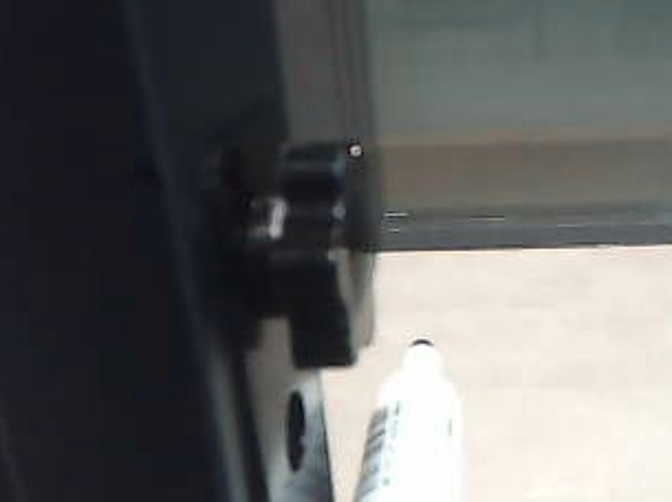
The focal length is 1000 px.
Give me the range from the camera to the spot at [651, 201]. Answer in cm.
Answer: 213.9 cm
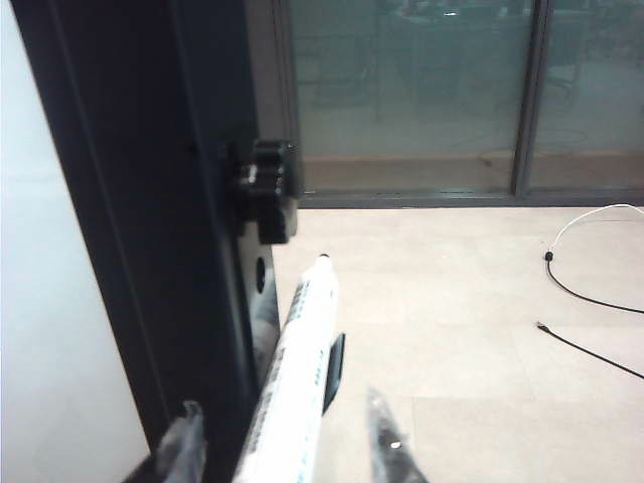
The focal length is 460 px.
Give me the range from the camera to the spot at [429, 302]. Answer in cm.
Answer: 153.6 cm
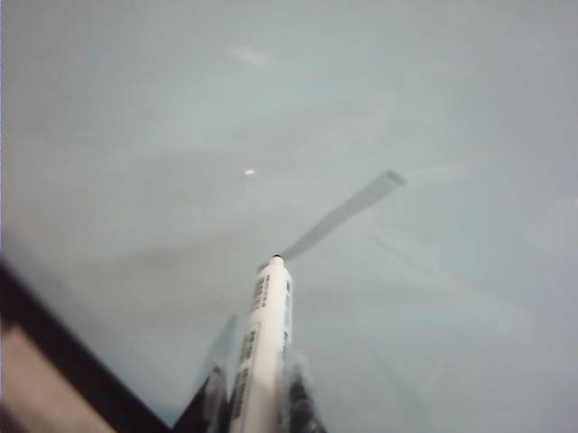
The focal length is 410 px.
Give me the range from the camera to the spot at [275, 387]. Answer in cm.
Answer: 10.0 cm
